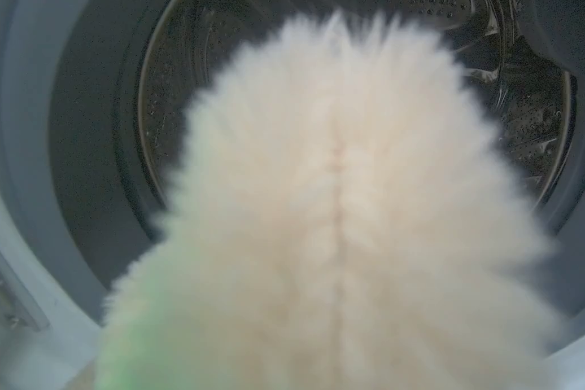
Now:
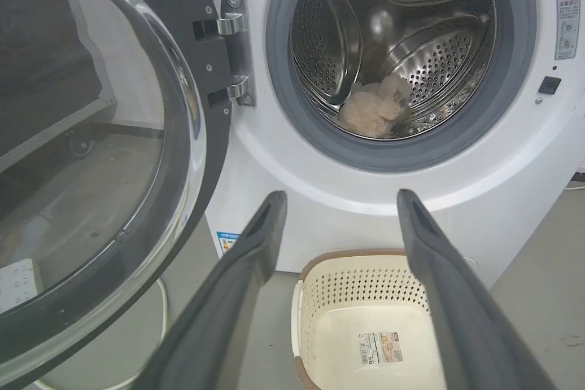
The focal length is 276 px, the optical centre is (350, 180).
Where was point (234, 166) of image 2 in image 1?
out of view
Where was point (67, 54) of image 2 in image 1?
out of view
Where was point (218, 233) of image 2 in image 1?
out of view
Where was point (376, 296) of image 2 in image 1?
out of view
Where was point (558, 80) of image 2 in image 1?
out of view
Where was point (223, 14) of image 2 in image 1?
out of view
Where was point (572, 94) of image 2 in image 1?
out of view
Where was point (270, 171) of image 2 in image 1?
out of view
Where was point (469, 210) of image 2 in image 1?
out of view
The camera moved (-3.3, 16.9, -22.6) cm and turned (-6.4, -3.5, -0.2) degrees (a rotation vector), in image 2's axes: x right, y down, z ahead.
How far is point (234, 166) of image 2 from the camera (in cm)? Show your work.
Match in image 1: out of view, so can't triangulate
Depth ≈ 44.0 cm
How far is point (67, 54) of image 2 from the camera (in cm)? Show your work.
Match in image 1: out of view, so can't triangulate
Depth ≈ 18.5 cm
